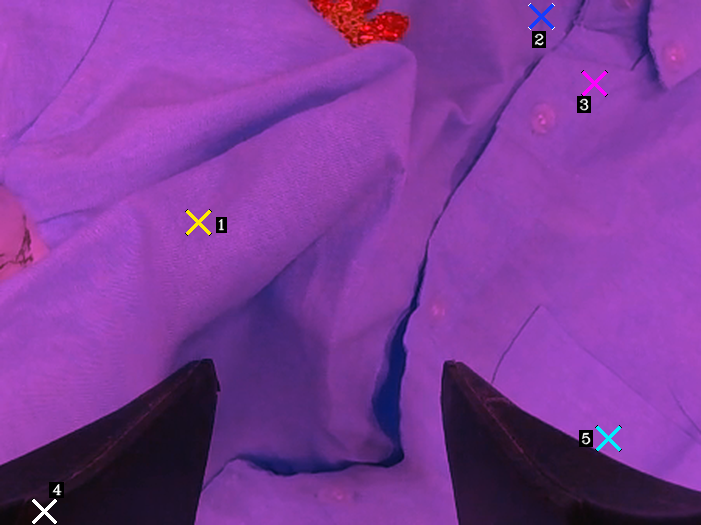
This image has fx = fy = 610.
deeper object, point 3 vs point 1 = Point 3.
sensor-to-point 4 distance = 6.7 cm.
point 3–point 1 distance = 17.3 cm.
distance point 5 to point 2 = 16.8 cm.
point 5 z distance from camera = 24.2 cm.
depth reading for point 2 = 23.6 cm.
